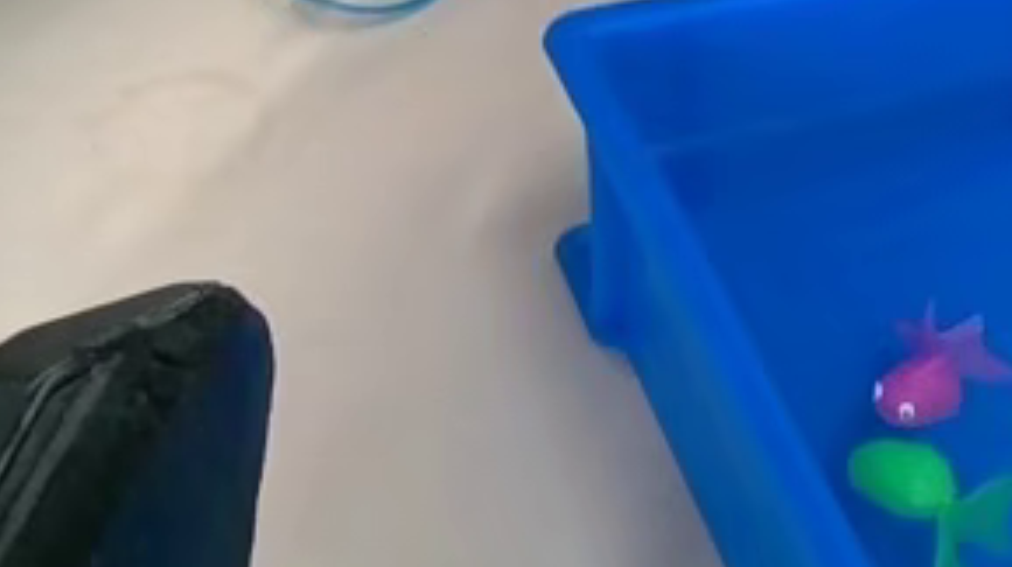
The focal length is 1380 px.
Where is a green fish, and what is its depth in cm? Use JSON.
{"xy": [905, 477], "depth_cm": 30.6}
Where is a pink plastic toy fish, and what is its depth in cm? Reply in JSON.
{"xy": [919, 390], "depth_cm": 32.7}
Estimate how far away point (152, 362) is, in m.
0.08
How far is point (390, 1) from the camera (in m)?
0.46
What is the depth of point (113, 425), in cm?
7.0
